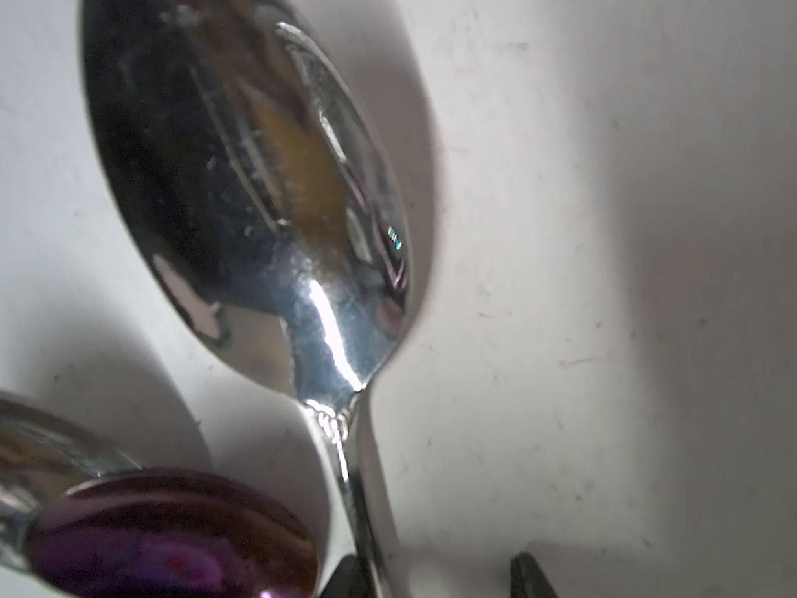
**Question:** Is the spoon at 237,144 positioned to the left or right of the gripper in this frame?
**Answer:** left

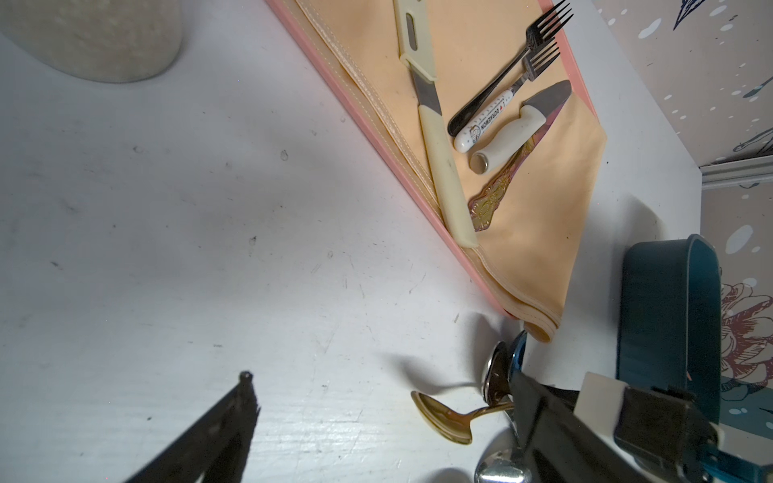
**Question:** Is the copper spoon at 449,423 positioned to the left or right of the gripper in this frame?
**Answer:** right

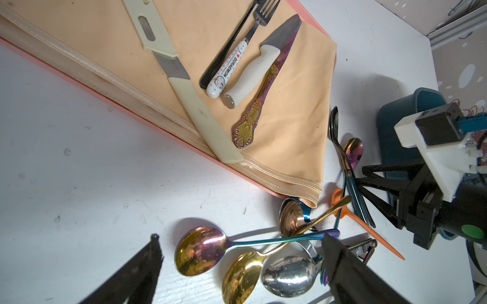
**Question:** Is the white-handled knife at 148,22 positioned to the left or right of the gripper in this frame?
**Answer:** left

